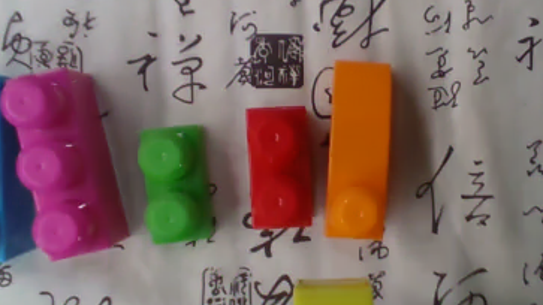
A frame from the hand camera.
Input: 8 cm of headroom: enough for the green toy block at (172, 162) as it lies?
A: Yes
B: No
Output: A
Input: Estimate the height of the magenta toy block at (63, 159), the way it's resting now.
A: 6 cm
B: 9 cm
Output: A
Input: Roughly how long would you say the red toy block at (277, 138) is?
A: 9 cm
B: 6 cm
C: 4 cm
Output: B
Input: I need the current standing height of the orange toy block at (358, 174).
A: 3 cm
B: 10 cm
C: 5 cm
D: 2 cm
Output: C
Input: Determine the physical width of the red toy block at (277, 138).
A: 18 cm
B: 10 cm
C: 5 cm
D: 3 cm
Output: D
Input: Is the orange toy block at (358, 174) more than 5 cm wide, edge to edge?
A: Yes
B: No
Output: B
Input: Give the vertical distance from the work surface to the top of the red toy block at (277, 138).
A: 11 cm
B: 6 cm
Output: B
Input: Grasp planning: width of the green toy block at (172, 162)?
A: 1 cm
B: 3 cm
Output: B
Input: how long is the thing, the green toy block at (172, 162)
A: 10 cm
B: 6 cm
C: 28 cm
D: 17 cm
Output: B
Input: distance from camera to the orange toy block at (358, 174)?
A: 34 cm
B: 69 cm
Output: A
